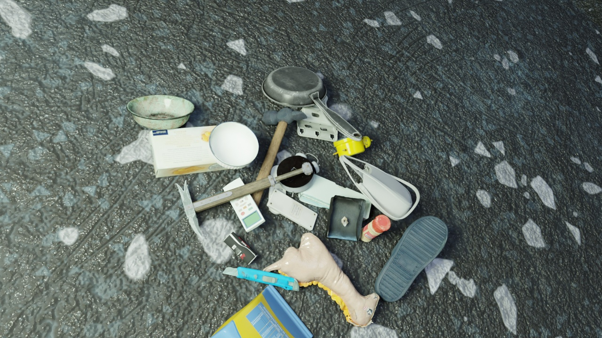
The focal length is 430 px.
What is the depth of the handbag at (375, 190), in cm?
114.0
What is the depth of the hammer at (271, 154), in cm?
110.3
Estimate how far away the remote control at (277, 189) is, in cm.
111.4
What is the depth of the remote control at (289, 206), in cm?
109.3
